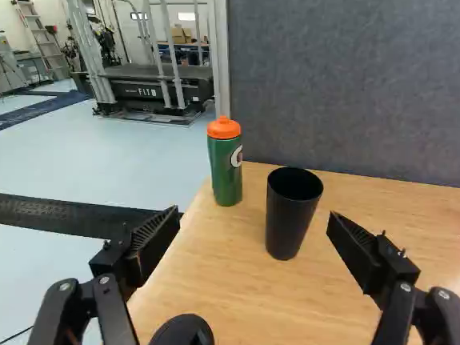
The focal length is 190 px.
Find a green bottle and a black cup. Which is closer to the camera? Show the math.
Green bottle: pixel (226, 166), depth ≈ 41.5 cm
Black cup: pixel (290, 219), depth ≈ 29.7 cm
Depths: 29.7 < 41.5
Closer: black cup
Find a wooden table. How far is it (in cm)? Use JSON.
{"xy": [373, 219], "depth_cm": 46.3}
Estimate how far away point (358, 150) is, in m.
0.591
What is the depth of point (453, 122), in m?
0.500
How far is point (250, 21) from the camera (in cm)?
46.6
